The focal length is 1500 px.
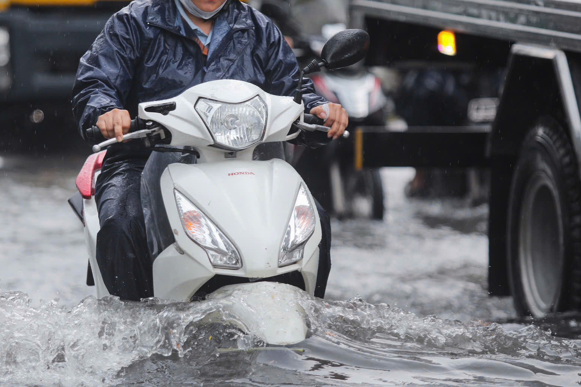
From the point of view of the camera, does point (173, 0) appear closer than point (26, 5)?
Yes

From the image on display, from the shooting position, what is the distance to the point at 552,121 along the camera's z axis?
6.86 metres

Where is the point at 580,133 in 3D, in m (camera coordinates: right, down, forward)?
(1.23, -0.25, 6.34)

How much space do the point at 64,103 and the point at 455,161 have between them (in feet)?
20.6

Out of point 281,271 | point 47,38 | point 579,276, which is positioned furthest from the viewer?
point 47,38

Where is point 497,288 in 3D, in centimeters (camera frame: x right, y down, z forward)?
(104, 48, 753)

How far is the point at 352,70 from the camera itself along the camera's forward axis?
10.4 metres

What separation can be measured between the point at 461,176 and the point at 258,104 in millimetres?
7357

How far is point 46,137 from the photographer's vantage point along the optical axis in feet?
50.6

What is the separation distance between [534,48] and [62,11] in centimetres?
714

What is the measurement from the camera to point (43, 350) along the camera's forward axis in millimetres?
5042

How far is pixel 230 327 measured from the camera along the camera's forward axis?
4.68 metres

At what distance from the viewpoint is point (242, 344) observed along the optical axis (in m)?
4.67

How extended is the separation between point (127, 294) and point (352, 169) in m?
5.65

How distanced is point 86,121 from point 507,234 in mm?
3071

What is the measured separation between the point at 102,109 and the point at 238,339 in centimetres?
89

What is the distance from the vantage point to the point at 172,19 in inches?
203

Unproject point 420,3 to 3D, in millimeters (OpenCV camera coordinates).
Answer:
(690, -1015, 7983)

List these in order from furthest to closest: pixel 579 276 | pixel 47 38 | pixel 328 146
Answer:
pixel 47 38 > pixel 328 146 > pixel 579 276

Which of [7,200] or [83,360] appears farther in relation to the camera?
[7,200]

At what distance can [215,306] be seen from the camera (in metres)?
4.62

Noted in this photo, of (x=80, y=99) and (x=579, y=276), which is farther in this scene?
(x=579, y=276)

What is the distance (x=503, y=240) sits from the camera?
7.56 metres
